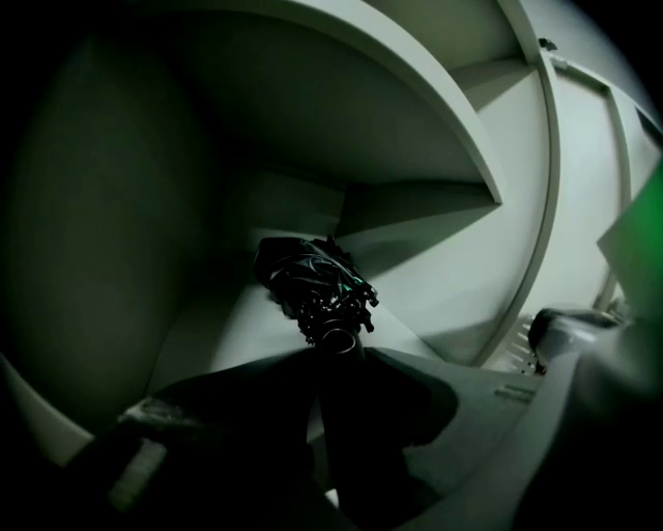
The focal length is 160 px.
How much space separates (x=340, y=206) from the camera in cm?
39.7

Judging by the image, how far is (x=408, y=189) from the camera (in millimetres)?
218

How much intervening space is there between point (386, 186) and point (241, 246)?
1.105 feet

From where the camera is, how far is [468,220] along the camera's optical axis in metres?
0.140

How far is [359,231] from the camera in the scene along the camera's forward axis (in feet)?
1.071

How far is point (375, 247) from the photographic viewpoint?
28.2cm

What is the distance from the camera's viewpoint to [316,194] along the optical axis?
1.178 feet

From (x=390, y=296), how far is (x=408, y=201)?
0.153 m

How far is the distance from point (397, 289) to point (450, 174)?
171mm

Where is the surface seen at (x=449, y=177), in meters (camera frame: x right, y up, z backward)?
(0.131, 0.101, -0.139)

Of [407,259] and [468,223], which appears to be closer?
[468,223]

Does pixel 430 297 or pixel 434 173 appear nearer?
pixel 434 173

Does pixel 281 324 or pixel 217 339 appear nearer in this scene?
pixel 217 339

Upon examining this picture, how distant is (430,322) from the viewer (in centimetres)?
17.8

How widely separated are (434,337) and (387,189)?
250 millimetres

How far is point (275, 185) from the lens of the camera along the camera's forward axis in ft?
1.023

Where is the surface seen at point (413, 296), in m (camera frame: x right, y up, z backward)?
(0.113, -0.041, -0.205)
